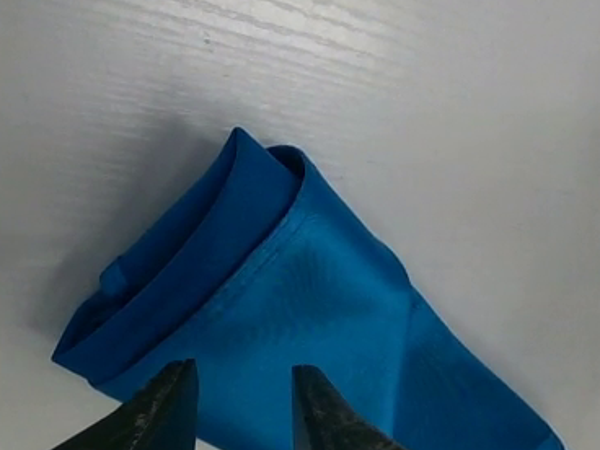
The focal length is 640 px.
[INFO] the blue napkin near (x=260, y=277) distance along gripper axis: 3 centimetres
